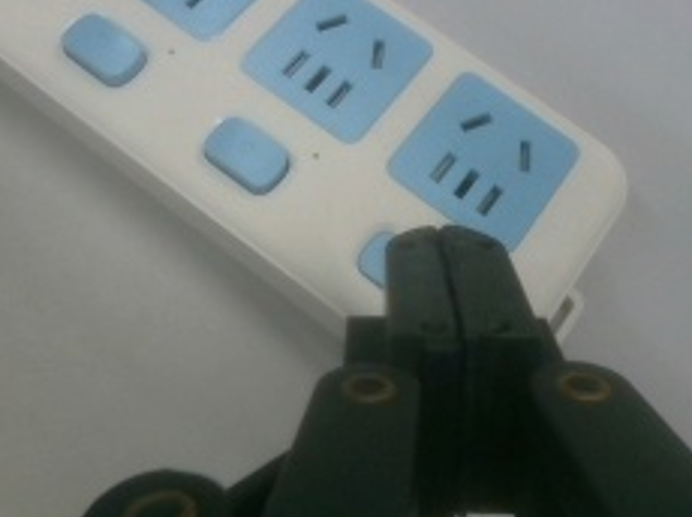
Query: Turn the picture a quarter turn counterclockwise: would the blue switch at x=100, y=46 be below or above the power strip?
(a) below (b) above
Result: a
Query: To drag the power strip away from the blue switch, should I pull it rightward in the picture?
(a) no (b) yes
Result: b
